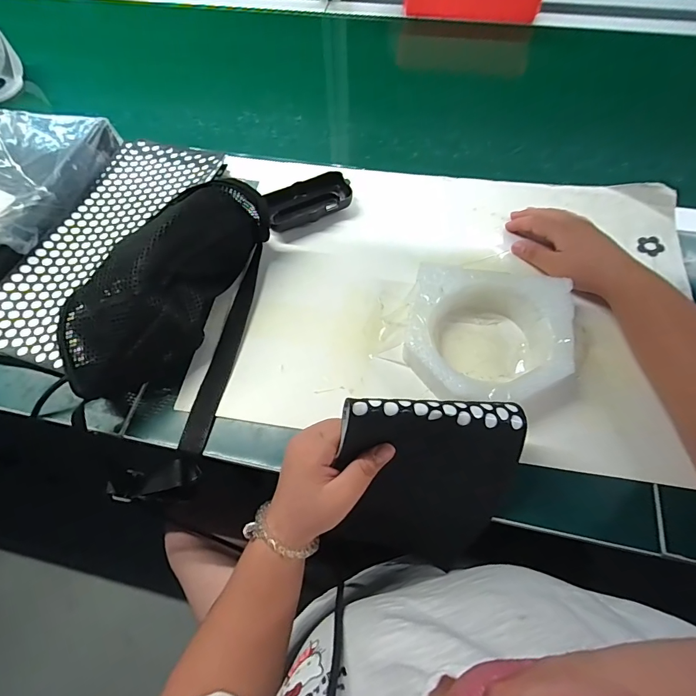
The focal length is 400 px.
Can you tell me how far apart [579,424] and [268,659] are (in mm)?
319

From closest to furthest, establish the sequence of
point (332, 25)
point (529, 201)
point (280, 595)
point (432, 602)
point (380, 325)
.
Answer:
point (432, 602) → point (280, 595) → point (380, 325) → point (529, 201) → point (332, 25)

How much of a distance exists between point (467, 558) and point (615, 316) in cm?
27.4

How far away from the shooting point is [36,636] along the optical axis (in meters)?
0.935

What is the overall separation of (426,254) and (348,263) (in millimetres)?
88

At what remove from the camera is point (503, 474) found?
35.0cm

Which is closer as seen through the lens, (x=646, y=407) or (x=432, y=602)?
(x=432, y=602)

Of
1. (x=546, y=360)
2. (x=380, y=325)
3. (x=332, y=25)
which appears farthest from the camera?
(x=332, y=25)

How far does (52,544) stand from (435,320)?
1.440 metres

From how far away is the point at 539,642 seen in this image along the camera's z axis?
0.787 ft

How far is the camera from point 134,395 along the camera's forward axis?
39.1 cm

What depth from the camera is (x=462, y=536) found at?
1.267 feet

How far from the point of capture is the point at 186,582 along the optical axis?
1.711ft

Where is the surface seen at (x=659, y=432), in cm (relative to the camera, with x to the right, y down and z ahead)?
(27.7, 7.5, 35.5)

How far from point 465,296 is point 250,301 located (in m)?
0.223

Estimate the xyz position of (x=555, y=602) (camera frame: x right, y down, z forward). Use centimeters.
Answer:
(13.8, 16.9, 26.6)

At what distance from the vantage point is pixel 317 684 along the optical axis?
0.242 meters

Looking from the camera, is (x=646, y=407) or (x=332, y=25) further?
(x=332, y=25)

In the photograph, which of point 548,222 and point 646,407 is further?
point 548,222

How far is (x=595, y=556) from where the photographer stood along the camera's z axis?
1.076ft

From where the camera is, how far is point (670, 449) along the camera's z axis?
34.9 cm

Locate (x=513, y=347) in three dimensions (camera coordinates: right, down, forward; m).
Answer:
(0.163, -0.001, 0.394)

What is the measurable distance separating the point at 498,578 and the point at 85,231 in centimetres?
54.9
